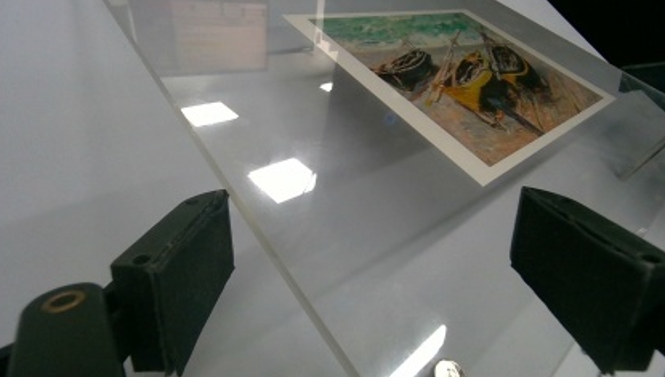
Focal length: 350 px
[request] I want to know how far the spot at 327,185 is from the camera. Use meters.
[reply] 0.167 meters from the camera.
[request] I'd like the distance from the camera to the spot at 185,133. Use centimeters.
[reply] Its depth is about 15.2 centimeters.
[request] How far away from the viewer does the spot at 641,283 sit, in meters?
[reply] Its depth is about 0.060 meters.
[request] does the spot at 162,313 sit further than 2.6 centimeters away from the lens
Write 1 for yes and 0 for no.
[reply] 1
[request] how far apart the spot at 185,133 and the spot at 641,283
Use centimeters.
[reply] It's about 15.5 centimeters.
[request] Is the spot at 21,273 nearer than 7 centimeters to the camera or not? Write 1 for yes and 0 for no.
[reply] 0
